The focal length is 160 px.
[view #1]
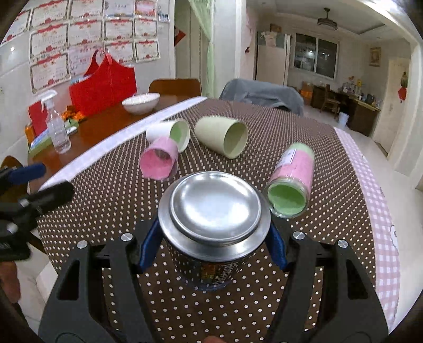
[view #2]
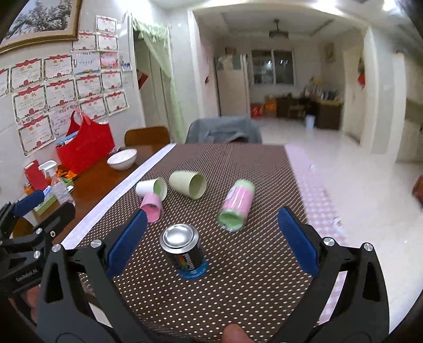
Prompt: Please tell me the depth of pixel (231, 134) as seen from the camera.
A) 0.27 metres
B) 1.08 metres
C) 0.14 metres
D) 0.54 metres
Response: B

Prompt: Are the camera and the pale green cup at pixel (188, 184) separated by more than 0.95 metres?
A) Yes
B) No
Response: B

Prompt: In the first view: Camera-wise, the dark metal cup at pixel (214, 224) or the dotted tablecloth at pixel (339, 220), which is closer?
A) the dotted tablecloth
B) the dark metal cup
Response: B

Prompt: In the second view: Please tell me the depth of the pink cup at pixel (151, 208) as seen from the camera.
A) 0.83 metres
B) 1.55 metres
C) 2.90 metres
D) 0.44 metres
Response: D

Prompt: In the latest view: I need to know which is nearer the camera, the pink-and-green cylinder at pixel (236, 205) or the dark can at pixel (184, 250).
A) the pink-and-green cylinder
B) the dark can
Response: B

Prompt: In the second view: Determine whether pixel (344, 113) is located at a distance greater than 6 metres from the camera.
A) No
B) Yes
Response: A

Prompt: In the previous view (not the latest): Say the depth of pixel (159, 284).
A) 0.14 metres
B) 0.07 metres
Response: A

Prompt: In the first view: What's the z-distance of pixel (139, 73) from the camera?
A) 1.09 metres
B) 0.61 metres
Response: A

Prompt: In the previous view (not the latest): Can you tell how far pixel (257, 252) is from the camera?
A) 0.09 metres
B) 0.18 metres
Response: B

